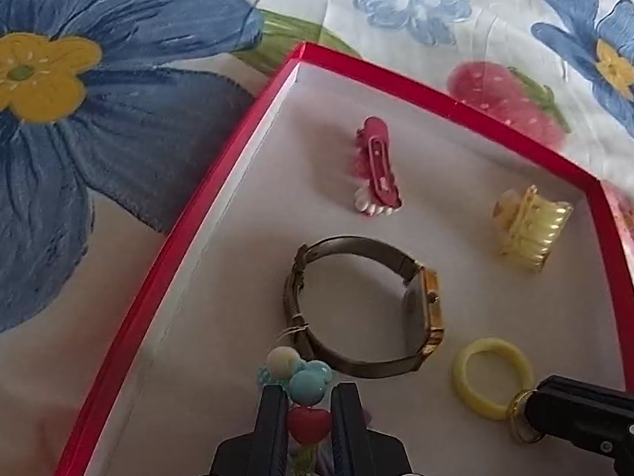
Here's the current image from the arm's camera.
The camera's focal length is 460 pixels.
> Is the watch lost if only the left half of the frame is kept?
Yes.
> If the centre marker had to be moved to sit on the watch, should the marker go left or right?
Right.
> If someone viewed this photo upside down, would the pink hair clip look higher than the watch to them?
No.
